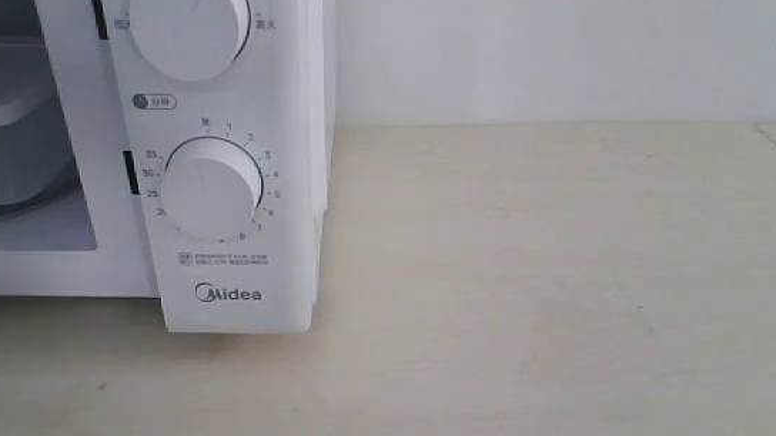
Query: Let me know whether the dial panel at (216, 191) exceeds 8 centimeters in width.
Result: No.
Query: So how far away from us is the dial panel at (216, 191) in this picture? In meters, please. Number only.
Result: 0.319
